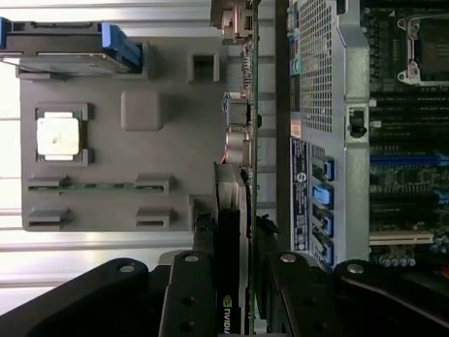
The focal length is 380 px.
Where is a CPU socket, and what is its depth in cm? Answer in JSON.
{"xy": [443, 43], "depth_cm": 40.1}
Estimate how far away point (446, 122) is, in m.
0.404
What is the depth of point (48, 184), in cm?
38.0
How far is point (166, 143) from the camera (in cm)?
41.0
